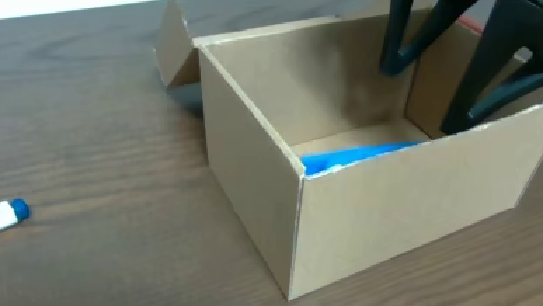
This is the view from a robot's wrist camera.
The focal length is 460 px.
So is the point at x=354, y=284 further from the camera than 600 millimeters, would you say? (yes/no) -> No.
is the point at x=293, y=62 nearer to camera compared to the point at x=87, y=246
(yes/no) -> No.
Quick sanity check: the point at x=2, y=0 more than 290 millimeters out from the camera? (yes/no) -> Yes.
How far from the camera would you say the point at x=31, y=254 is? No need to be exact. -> 282 millimeters.
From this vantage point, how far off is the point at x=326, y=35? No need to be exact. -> 337 millimeters.
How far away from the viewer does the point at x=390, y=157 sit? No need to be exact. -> 226 millimeters.
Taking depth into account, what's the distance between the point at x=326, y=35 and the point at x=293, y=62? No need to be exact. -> 30 millimeters.
